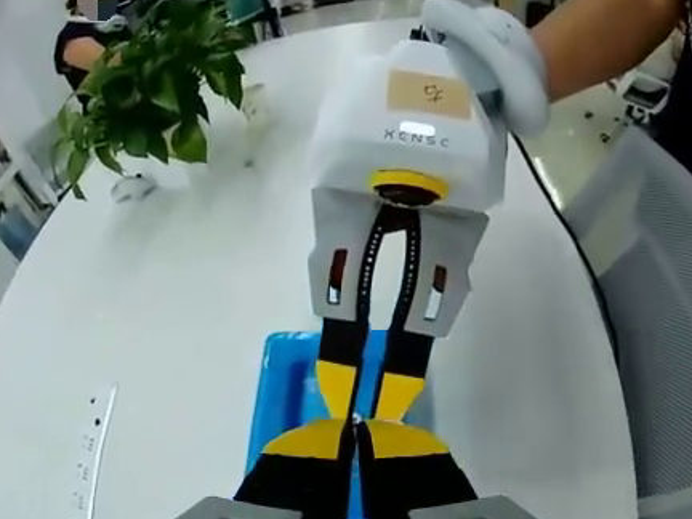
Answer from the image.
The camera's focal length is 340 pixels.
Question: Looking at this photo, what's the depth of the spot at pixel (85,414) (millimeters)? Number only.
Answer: 310

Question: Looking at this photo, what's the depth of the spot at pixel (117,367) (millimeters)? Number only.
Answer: 352

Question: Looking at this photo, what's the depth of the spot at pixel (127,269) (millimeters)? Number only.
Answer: 469

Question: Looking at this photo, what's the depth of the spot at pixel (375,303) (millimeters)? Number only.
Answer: 356

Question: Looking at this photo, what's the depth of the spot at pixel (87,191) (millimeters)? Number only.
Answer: 714

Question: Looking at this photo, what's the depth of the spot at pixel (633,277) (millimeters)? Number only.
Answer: 290

